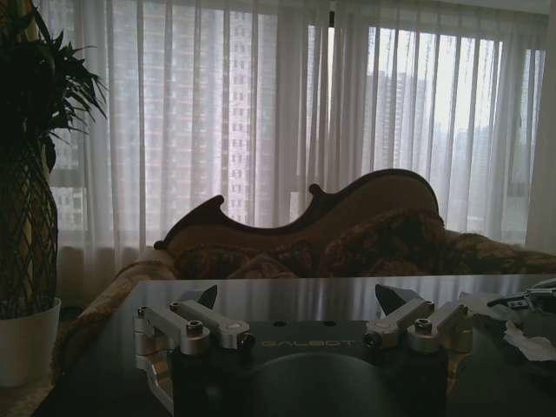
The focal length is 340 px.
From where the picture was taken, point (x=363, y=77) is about 8.5 ft away.
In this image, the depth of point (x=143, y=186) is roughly 7.7 ft.
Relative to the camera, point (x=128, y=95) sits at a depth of 7.5 ft.
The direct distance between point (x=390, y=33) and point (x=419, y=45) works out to 0.8 ft.
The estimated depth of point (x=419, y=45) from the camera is 8.6 ft.
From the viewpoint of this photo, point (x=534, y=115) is 9.1 ft away.
